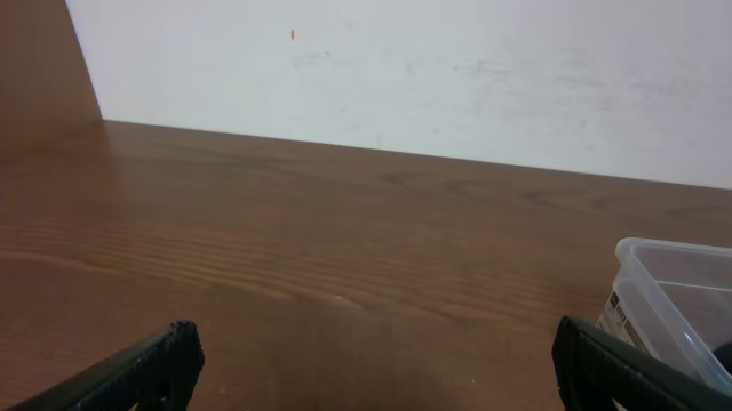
Pixel column 431, row 383 and pixel column 530, row 248: which of them is farther from the lens? Answer in a sentence.

When pixel column 431, row 383 and pixel column 530, row 248 are compared by camera distance, the farther is pixel column 530, row 248.

What depth would a depth sensor at the camera report for pixel column 636, row 383? Answer in a sentence.

The z-distance from the camera to pixel column 636, row 383 is 6.7 cm.

Estimate, in the real 3D scene, the distance from pixel column 431, row 383 to pixel column 530, row 248. Answer in a sentence.

The vector from pixel column 431, row 383 to pixel column 530, row 248 has a length of 21.6 cm.

Of pixel column 426, row 83 and pixel column 141, row 222, which lies nearer to the camera? Answer in a sentence.

Comparing pixel column 426, row 83 and pixel column 141, row 222, the smaller distance from the camera belongs to pixel column 141, row 222.

what depth is pixel column 111, row 61 at
Answer in a sentence.

The distance between the lens and pixel column 111, row 61 is 59.7 cm.

